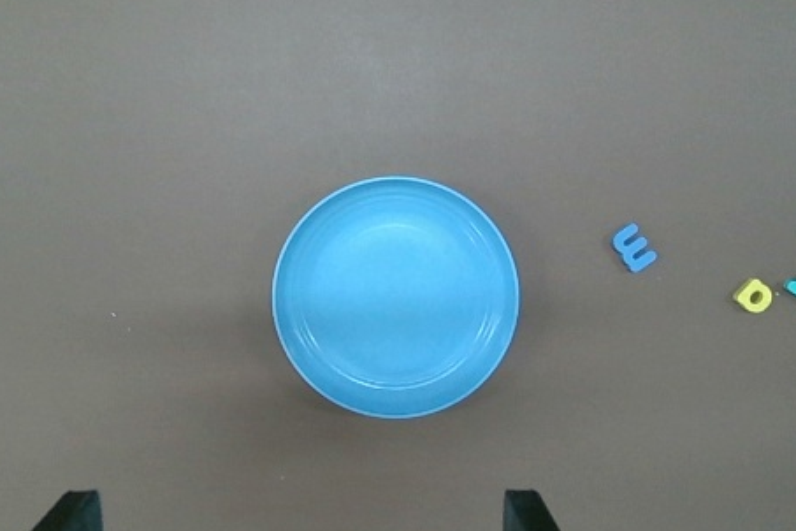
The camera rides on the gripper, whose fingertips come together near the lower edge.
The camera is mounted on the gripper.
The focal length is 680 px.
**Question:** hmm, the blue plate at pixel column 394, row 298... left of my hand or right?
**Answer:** It's right for the blue plate at pixel column 394, row 298.

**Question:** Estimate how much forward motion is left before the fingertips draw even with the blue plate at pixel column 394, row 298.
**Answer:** Approximately 0.400m.

